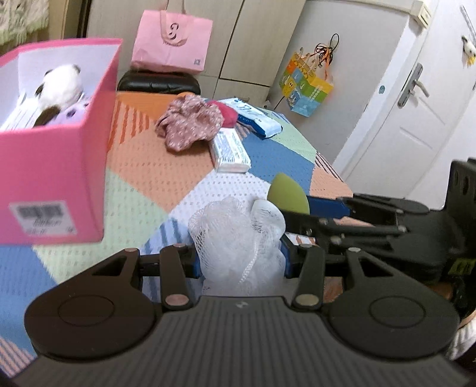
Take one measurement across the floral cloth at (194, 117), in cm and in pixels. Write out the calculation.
Actual size: about 7.5 cm
Edges: (164, 139), (214, 104)
Size in the image = sqrt((214 - 164)^2 + (139 - 104)^2) = 61 px
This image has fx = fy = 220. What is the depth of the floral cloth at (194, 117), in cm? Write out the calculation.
Distance = focal length * actual size / size in the image = 220 * 7.5 / 61 = 27.0 cm
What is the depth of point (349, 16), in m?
0.689
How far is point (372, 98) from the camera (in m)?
0.670
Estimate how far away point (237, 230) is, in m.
0.114
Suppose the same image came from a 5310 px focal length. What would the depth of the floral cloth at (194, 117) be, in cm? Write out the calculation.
Distance = focal length * actual size / size in the image = 5310 * 7.5 / 61 = 652.9 cm
